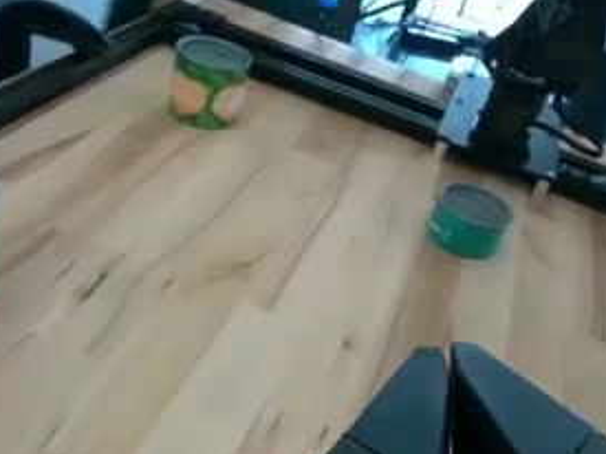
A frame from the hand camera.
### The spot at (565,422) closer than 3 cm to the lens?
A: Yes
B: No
B: No

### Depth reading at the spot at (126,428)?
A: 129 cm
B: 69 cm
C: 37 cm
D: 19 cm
C: 37 cm

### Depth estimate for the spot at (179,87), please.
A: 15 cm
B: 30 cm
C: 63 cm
C: 63 cm

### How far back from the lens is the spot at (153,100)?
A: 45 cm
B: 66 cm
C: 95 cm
B: 66 cm

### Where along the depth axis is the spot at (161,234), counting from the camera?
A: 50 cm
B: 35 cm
A: 50 cm

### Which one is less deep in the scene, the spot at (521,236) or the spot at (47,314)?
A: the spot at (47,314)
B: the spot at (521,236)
A: the spot at (47,314)

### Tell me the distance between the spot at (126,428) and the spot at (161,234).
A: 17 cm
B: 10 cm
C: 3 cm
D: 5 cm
A: 17 cm

